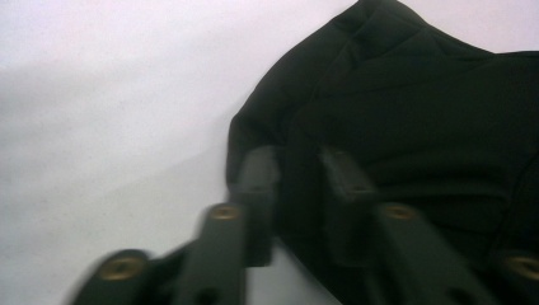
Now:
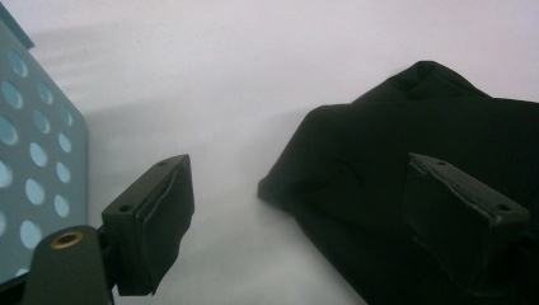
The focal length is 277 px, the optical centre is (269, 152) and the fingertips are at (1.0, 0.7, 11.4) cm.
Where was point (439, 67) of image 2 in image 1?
[385, 1]
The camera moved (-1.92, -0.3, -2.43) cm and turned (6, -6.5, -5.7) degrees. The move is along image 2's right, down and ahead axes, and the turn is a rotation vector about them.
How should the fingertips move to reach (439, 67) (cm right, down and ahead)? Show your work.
Same point in image 1: (385, 1)
Lens distortion: small, but there's too little parallax to triangulate reliably
Estimated depth ≈ 18.0 cm
Right of the camera = (x - centre x) * depth / focal length = (439 - 269) * 18.0 / 277 = 11.0 cm
Down from the camera = (y - centre y) * depth / focal length = (67 - 152) * 18.0 / 277 = -5.5 cm
From the fingertips = (right, down, depth) - fingertips = (11.0, -5.5, 18.0) - (1.0, 0.7, 11.4) = (10.0, -6.2, 6.6) cm
Between the fingers? no
